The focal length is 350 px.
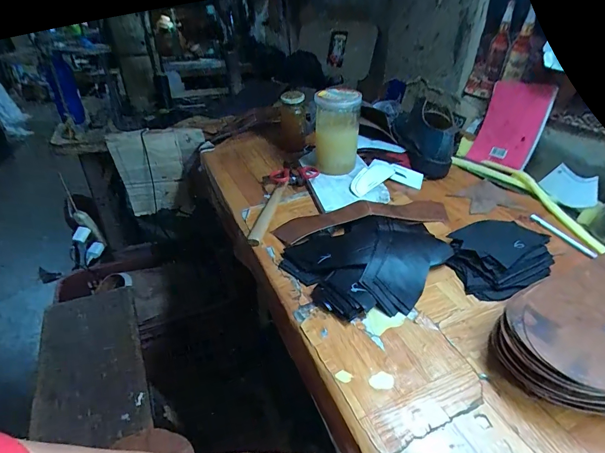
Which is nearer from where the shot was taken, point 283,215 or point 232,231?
point 283,215

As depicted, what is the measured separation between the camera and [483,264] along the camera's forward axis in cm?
53.1

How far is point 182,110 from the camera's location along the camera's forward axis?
154.0 cm

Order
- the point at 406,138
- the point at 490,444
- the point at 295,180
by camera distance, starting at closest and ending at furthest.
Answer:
the point at 490,444 → the point at 295,180 → the point at 406,138

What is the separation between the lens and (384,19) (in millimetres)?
1142

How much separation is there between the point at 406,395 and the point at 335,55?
1.428 metres

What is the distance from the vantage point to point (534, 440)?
13.96 inches

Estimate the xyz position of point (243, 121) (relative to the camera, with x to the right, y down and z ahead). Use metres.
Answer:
(-0.185, -0.329, 1.105)

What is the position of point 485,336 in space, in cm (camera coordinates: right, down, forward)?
(23.6, 14.2, 45.3)

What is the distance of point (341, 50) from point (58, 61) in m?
1.013

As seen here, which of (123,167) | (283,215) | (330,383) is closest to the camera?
(330,383)

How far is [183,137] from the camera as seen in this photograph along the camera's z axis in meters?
1.140

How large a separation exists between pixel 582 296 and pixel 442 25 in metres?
0.886

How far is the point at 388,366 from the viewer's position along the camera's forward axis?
42.1 centimetres

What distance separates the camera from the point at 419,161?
839 mm

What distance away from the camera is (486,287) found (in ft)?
1.698

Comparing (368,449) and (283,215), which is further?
(283,215)

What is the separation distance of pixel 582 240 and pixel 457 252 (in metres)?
0.267

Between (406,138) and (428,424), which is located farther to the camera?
(406,138)

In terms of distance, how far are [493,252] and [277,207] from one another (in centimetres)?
39.6

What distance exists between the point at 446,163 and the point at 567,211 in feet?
0.830

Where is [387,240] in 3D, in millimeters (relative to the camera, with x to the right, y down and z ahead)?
(140, 23, 577)

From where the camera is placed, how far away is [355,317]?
1.559 feet
